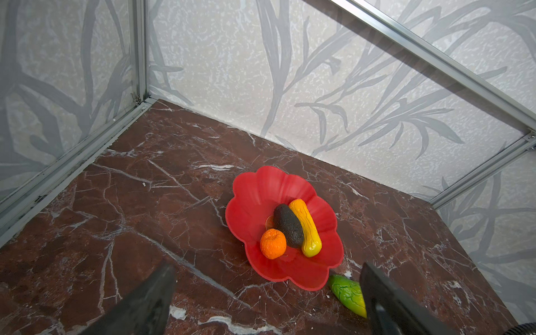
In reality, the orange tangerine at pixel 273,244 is 47 mm wide.
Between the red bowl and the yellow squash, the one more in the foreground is the yellow squash.
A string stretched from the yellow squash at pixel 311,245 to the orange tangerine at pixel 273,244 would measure 84 mm.
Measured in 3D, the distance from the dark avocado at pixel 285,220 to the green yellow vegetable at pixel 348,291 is 157 mm.
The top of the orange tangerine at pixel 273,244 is 48 mm above the table.
